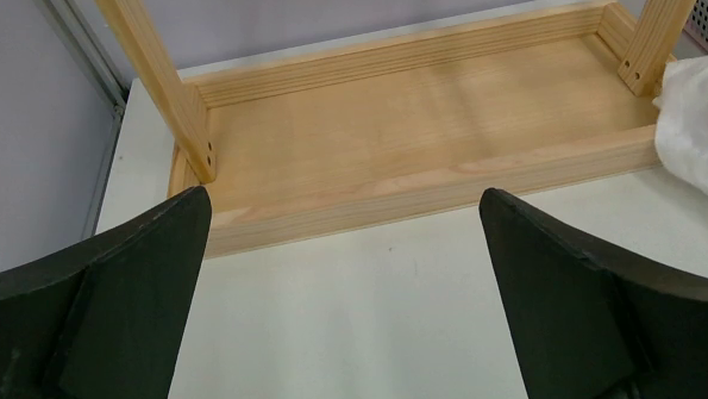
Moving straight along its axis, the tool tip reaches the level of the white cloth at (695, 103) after 225 mm.
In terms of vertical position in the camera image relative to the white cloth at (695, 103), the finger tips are further down.
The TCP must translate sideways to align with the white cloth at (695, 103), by 317 mm to the right.
